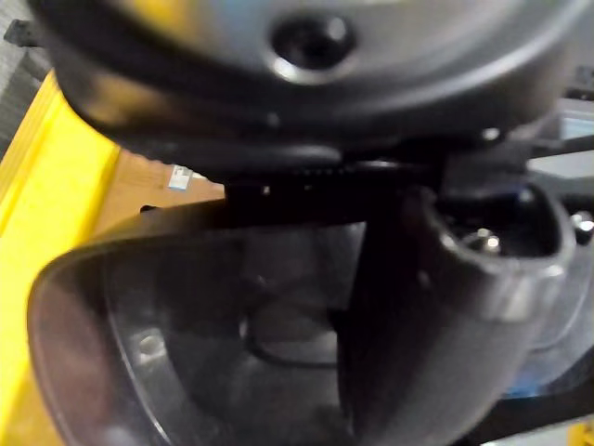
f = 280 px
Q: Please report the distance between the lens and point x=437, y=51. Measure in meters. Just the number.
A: 0.040
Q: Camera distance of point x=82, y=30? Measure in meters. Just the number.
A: 0.036
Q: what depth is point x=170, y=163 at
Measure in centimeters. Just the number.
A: 6.6
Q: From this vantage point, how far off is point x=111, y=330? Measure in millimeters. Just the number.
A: 122
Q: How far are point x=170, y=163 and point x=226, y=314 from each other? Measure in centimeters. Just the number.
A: 7.9
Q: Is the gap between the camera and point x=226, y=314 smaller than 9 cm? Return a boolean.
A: false
